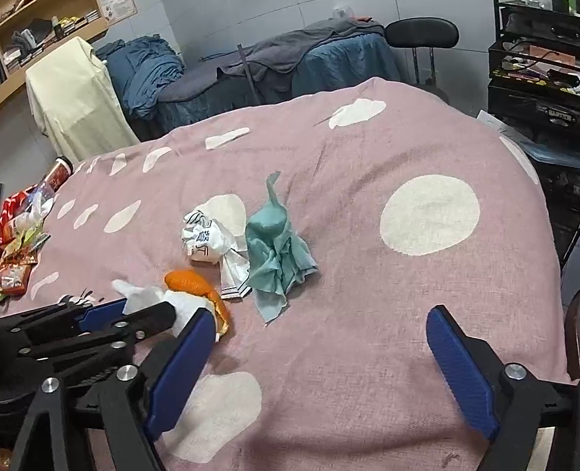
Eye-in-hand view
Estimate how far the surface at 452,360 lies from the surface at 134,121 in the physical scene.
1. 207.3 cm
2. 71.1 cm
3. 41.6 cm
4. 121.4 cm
1
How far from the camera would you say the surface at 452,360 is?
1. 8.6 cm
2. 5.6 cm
1
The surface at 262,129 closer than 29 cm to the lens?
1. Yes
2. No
2
